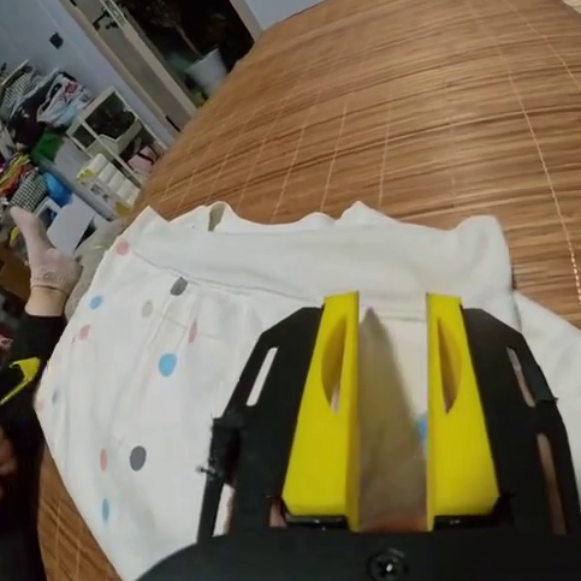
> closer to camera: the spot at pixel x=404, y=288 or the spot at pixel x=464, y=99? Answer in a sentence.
Between the spot at pixel x=404, y=288 and the spot at pixel x=464, y=99, the one that comes first in depth is the spot at pixel x=404, y=288.
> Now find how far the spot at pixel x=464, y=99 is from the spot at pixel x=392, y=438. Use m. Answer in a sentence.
The estimated distance from the spot at pixel x=464, y=99 to the spot at pixel x=392, y=438 is 0.355 m.
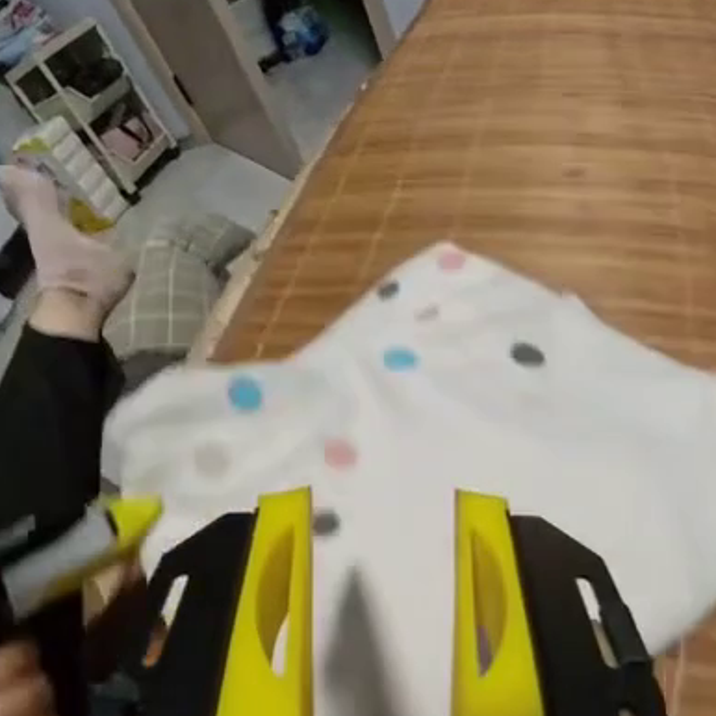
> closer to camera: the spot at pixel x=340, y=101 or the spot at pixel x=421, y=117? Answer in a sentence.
Between the spot at pixel x=340, y=101 and the spot at pixel x=421, y=117, the one that comes first in depth is the spot at pixel x=421, y=117.
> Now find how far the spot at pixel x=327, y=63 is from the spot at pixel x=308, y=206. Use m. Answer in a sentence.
The estimated distance from the spot at pixel x=327, y=63 to the spot at pixel x=308, y=206 is 3.130 m.
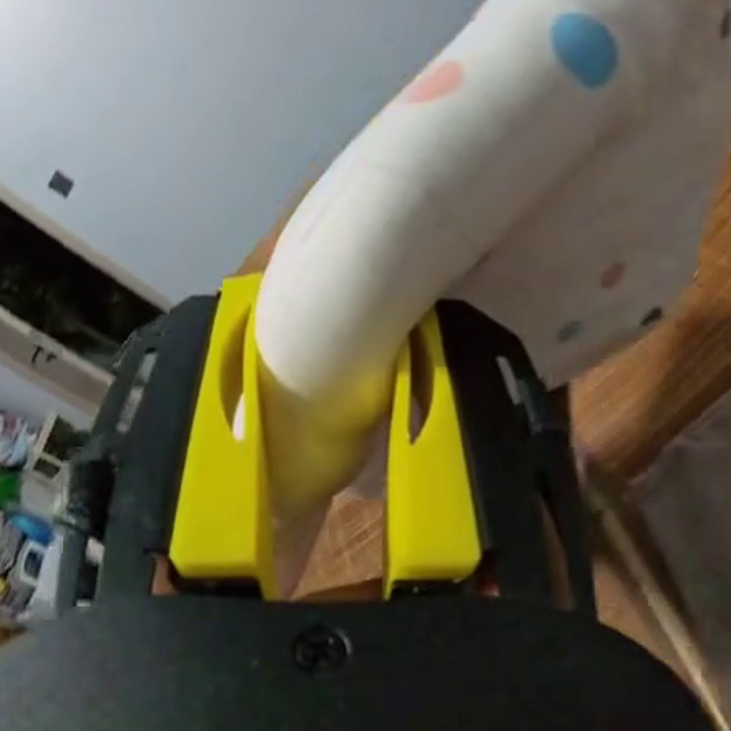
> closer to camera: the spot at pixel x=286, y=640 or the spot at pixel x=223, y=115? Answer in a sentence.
Between the spot at pixel x=286, y=640 and the spot at pixel x=223, y=115, the one that comes first in depth is the spot at pixel x=286, y=640.
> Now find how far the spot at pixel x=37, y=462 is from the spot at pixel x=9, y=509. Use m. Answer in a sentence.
The estimated distance from the spot at pixel x=37, y=462 to the spot at pixel x=9, y=509 is 0.417 m.
